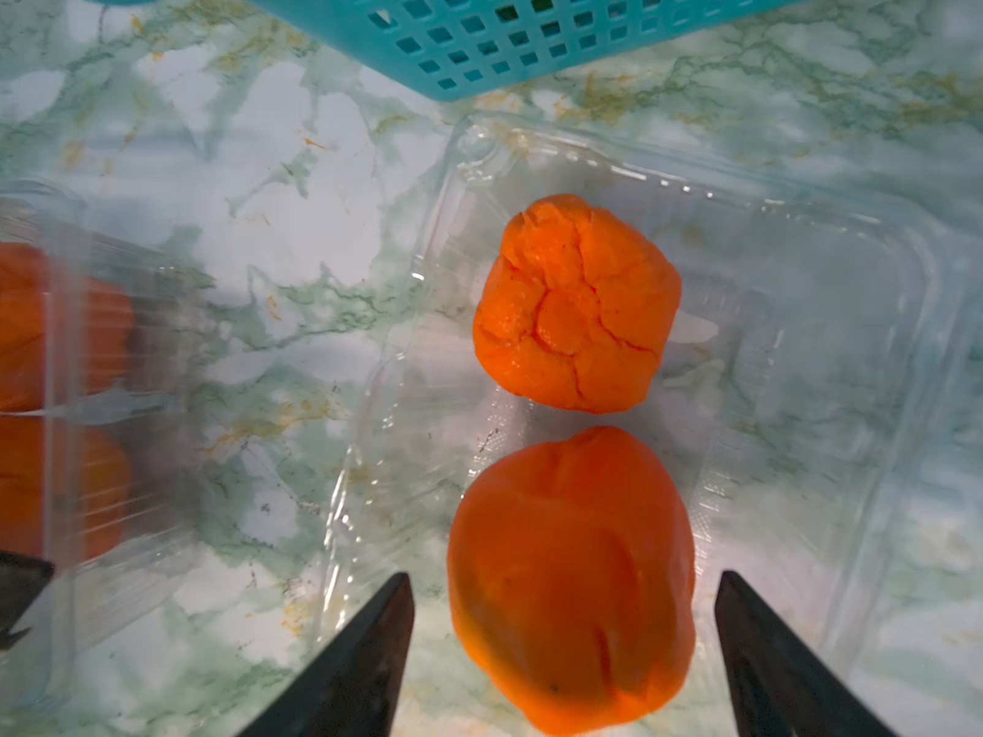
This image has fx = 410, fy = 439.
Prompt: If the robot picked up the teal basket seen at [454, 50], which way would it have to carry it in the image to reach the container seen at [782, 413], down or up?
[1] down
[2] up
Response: [1]

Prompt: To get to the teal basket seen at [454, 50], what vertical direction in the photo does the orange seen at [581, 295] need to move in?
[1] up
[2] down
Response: [1]

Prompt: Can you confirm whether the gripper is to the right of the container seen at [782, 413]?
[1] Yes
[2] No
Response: [2]

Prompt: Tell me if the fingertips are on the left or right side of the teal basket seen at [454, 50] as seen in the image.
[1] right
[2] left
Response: [1]

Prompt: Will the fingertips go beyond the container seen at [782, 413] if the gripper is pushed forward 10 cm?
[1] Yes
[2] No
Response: [1]

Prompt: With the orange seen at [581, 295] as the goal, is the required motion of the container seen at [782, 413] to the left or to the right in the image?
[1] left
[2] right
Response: [1]

